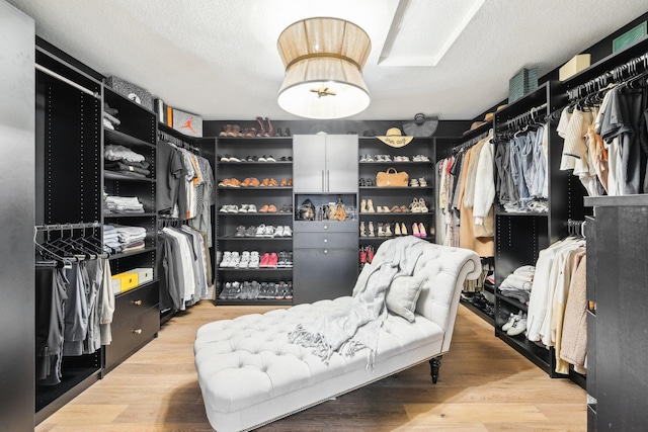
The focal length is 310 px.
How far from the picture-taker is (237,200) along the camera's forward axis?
429 cm

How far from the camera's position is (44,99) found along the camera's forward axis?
2.11 meters

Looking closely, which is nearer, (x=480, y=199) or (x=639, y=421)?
(x=639, y=421)

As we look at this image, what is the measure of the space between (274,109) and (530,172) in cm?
276

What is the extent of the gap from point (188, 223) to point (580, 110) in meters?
3.84

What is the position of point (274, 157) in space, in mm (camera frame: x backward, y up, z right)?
(-4277, 809, -676)

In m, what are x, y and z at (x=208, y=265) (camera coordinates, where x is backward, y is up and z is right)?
(-3.86, -0.62, -1.44)

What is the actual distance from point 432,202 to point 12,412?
4.16 metres

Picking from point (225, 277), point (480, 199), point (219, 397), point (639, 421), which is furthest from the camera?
point (225, 277)

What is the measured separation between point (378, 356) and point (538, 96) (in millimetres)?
2398

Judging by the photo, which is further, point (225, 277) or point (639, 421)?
point (225, 277)

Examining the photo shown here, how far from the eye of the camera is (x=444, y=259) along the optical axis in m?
2.11

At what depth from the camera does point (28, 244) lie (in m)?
1.51

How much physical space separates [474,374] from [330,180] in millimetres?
2525

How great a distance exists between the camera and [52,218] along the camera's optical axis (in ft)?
7.17

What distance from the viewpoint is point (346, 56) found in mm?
1627

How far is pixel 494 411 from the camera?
5.88 ft

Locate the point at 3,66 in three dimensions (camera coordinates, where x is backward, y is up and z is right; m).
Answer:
(-1.40, 0.67, -1.44)

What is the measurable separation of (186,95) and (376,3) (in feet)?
7.48

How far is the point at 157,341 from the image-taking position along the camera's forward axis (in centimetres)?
278

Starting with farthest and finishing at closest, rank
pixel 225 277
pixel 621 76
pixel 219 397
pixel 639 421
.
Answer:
pixel 225 277 → pixel 621 76 → pixel 219 397 → pixel 639 421

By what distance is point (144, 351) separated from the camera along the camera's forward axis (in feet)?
8.46

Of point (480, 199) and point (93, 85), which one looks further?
point (480, 199)
